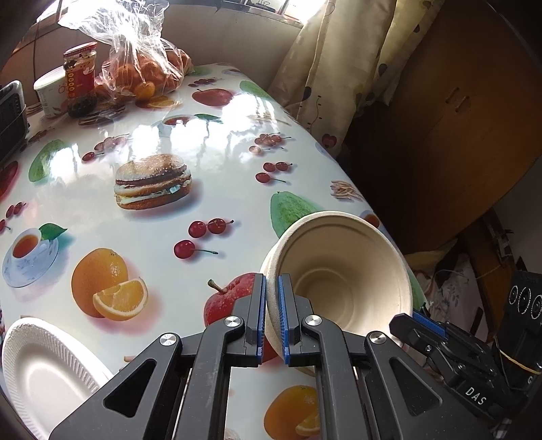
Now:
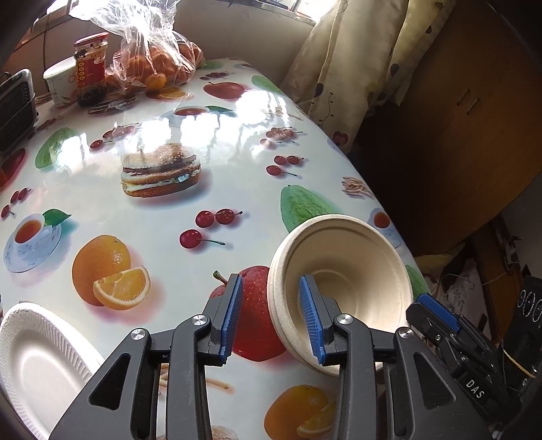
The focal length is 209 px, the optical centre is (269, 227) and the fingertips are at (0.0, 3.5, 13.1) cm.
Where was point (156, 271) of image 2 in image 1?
[153, 282]
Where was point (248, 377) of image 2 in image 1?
[246, 379]
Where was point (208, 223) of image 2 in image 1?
[200, 233]
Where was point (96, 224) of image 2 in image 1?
[92, 237]
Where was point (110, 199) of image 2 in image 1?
[104, 211]
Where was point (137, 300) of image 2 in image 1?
[136, 310]
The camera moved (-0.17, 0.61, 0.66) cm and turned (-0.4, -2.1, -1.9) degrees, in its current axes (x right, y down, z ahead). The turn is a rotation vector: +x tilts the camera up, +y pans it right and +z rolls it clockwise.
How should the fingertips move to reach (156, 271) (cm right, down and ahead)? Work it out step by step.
Same point in image 1: (153, 282)
Lens distortion: too large to triangulate
Depth: about 15.4 cm
Right of the camera: about -9.5 cm
Down from the camera: about 3.7 cm
From the fingertips = (right, down, depth) - fingertips = (-9.5, 3.7, 15.4) - (0.0, 3.5, 13.1) = (-9.5, 0.2, 2.3) cm
Between the fingers? no
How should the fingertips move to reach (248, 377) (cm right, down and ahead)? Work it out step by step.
Same point in image 1: (246, 379)
Lens distortion: too large to triangulate
Depth: about 13.6 cm
Right of the camera: about -1.7 cm
Down from the camera: about 12.1 cm
From the fingertips = (right, down, depth) - fingertips = (-1.7, 12.1, 13.6) - (0.0, 3.5, 13.1) = (-1.7, 8.6, 0.5) cm
Between the fingers? no
